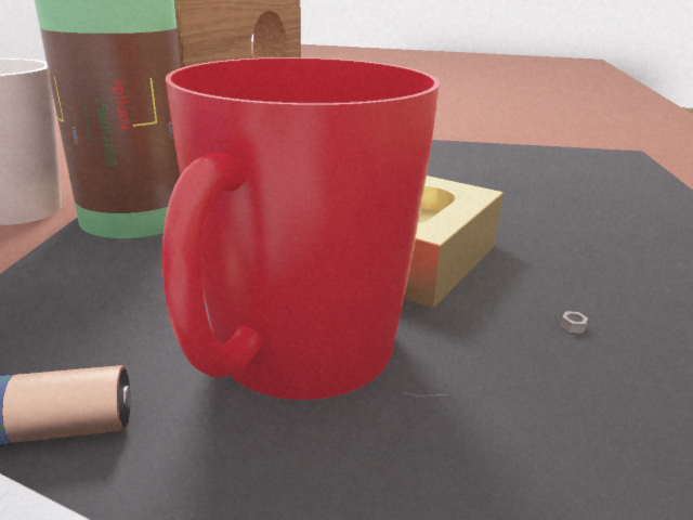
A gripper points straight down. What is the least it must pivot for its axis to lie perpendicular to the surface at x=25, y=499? 0 deg.
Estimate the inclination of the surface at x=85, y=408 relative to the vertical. 26 deg.
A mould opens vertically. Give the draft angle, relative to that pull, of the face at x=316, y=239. 4 deg.
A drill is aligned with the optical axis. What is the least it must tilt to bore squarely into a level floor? 63 deg.
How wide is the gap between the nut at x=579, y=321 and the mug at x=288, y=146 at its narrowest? 75 millimeters.
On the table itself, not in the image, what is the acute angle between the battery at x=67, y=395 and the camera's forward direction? 78 deg.
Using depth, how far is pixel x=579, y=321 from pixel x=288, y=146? 164 millimeters.
